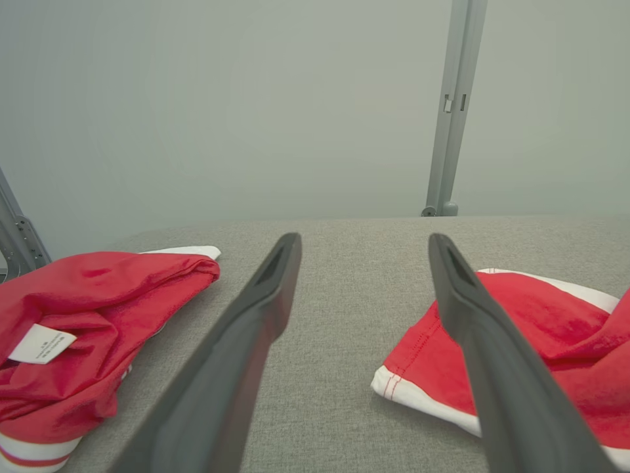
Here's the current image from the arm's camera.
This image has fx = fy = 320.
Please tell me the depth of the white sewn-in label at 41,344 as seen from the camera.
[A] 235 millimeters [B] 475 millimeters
A

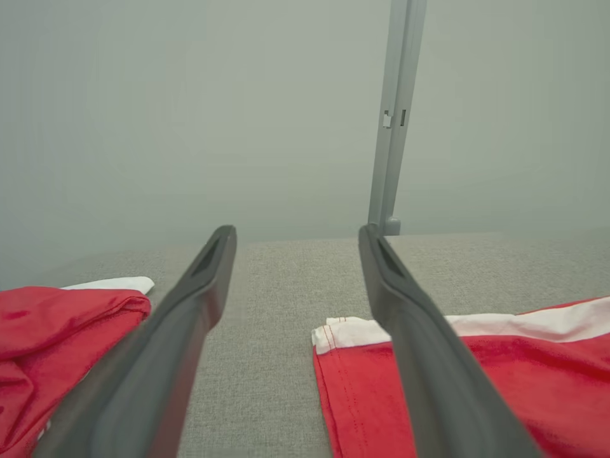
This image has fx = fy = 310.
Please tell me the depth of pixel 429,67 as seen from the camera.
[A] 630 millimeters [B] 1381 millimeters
A

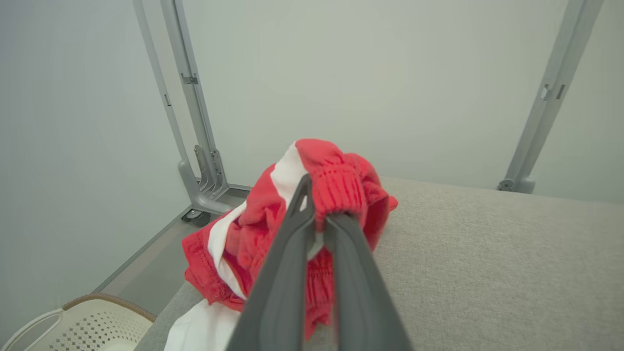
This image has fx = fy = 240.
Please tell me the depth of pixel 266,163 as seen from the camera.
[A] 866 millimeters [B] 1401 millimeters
A

